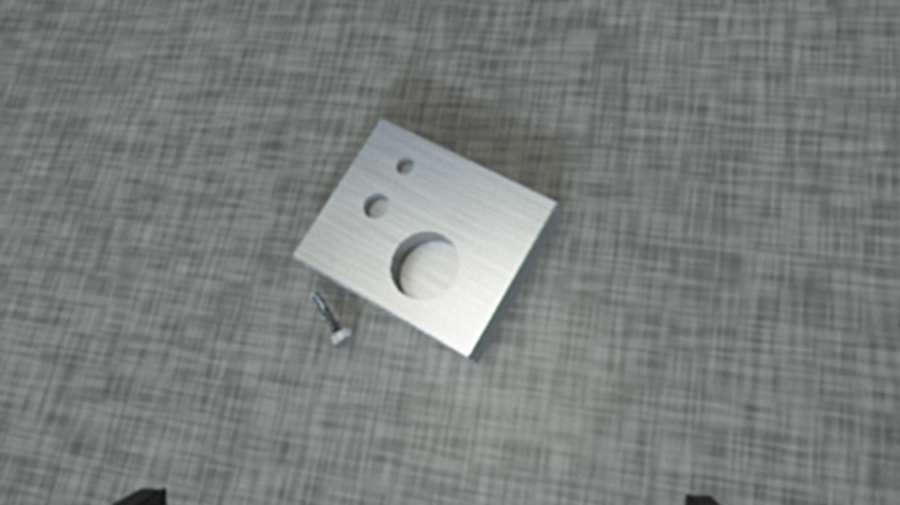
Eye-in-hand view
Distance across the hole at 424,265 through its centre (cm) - 2 centimeters
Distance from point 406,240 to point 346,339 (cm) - 4 centimeters
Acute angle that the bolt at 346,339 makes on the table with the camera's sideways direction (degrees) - 55°
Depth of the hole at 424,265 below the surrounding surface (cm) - 1 centimeter
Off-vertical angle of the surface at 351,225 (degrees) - 90°
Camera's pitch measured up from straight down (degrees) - 22°
